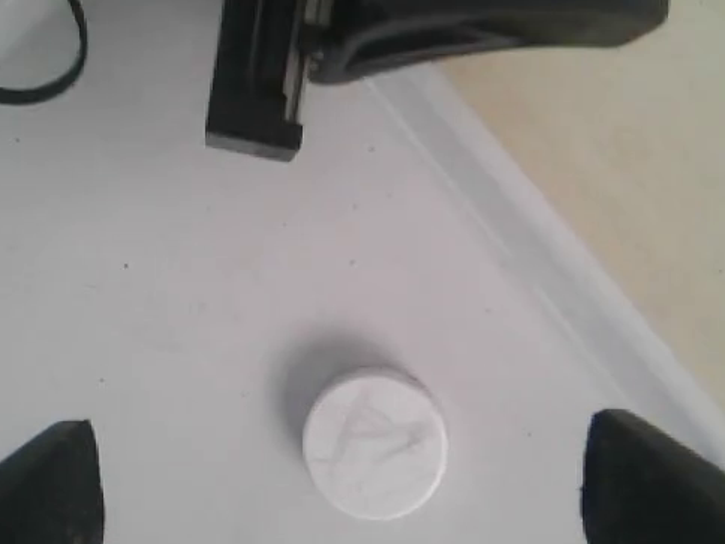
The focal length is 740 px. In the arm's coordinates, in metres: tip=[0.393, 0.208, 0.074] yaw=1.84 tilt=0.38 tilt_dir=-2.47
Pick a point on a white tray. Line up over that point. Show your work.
White tray: pixel (141, 309)
Going straight down, the gripper lands at: (380, 387)
Error right in the image ~ -0.073 m
Error up in the image ~ 0.019 m
Image right, in the arm's axes = (cos(yaw), sin(yaw)) = (cos(1.84), sin(1.84)) = (-0.266, 0.964)
Image up, in the arm's axes = (-sin(yaw), cos(yaw)) = (-0.964, -0.266)
Move = error right * image right + error up * image up = -0.073 * (-0.266, 0.964) + 0.019 * (-0.964, -0.266) = (0.001, -0.075) m
Goal = tip + move = (0.393, 0.208) + (0.001, -0.075) = (0.394, 0.133) m
Distance to move = sqrt(0.001**2 + (-0.075)**2) = 0.075 m
Lined up already (within 0.02 m)? 0.075 >= 0.02, so no
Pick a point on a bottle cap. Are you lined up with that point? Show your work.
Bottle cap: pixel (373, 442)
Going straight down, the gripper lands at: (380, 387)
Error right in the image ~ -0.002 m
Error up in the image ~ -0.015 m
Image right, in the arm's axes = (cos(yaw), sin(yaw)) = (cos(1.84), sin(1.84)) = (-0.266, 0.964)
Image up, in the arm's axes = (-sin(yaw), cos(yaw)) = (-0.964, -0.266)
Move = error right * image right + error up * image up = -0.002 * (-0.266, 0.964) + (-0.015) * (-0.964, -0.266) = (0.015, 0.002) m
Goal = tip + move = (0.393, 0.208) + (0.015, 0.002) = (0.408, 0.210) m
Distance to move = sqrt(0.015**2 + 0.002**2) = 0.015 m
Lined up (within 0.02 m)? 0.015 < 0.02, so yes
